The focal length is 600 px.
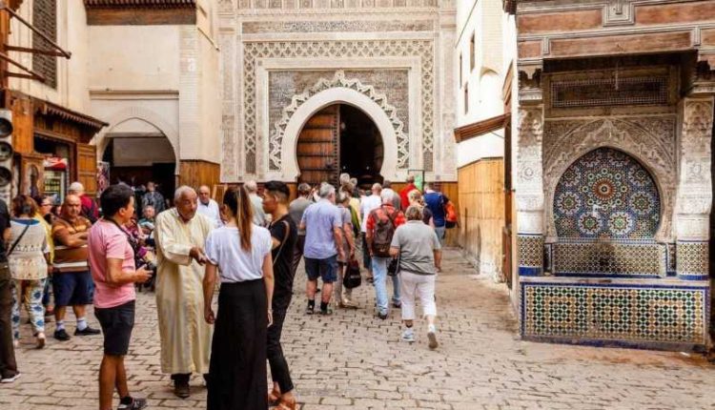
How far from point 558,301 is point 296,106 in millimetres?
9000

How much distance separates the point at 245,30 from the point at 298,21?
1249mm

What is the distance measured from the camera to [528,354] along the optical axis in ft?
18.3

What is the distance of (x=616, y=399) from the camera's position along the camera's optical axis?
14.2ft

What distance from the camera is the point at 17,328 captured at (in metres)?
5.50

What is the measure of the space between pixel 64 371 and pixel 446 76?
34.9ft

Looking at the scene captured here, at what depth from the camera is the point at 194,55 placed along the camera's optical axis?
40.2ft

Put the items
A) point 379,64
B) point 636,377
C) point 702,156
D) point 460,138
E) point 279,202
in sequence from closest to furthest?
1. point 279,202
2. point 636,377
3. point 702,156
4. point 460,138
5. point 379,64

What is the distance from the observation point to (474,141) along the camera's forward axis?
10.8 metres

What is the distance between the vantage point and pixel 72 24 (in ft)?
37.3

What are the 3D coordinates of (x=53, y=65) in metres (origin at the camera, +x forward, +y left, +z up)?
(10.48, 5.28, 2.43)

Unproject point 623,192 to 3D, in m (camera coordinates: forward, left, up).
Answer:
(6.41, -2.82, 0.14)

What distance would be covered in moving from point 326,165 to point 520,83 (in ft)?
28.3

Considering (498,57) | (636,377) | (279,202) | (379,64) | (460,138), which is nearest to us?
(279,202)

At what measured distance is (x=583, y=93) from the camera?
632 cm

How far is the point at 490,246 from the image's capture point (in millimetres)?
9578

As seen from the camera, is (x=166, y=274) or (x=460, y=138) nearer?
(x=166, y=274)

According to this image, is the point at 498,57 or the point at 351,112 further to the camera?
the point at 351,112

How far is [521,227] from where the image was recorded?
245 inches

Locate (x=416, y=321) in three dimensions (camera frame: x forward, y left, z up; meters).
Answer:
(6.71, -0.65, -1.30)

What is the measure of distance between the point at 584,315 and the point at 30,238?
209 inches

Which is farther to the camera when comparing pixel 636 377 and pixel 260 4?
pixel 260 4

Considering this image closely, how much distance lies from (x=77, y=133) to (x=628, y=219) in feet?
29.1
